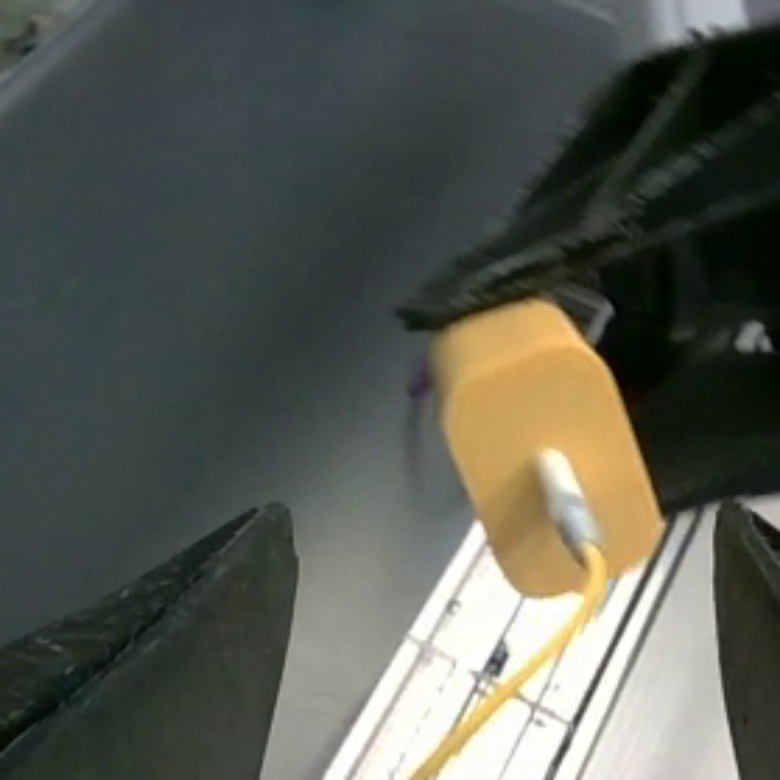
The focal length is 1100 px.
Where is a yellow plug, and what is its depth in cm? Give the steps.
Pixel: (526, 392)
Edge pixels: (461, 475), (627, 417)
Apparent span = sqrt((627 - 461)^2 + (475 - 417)^2) = 176 px
Actual span ≈ 2.8 cm
Depth = focal length * actual span / apparent span = 1100 * 2.8 / 176 = 17.5 cm
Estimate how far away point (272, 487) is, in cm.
56.0
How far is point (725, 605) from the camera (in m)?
0.13
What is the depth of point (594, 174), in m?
0.21
